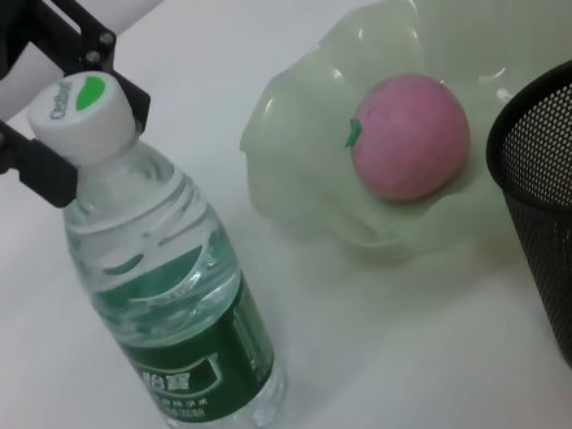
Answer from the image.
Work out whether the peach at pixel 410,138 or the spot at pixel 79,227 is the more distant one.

The peach at pixel 410,138.

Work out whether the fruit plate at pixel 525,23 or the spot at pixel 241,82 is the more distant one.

The spot at pixel 241,82.

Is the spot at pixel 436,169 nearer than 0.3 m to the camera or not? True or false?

False.

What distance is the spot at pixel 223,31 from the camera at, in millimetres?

704 mm.

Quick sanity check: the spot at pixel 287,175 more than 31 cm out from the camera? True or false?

True.

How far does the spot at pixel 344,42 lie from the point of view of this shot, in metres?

0.490 m.

